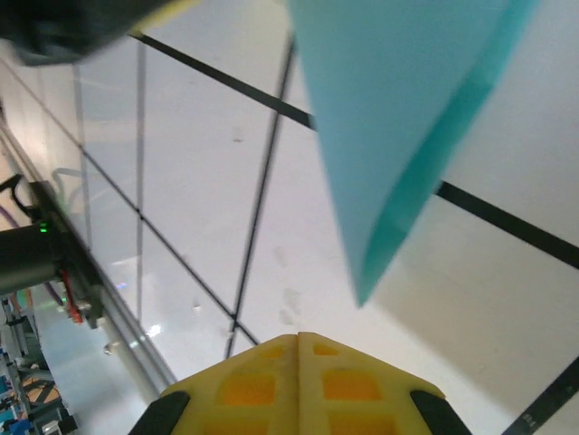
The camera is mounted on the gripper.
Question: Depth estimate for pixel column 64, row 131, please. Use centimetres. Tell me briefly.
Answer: The camera is separated from pixel column 64, row 131 by 30.0 cm.

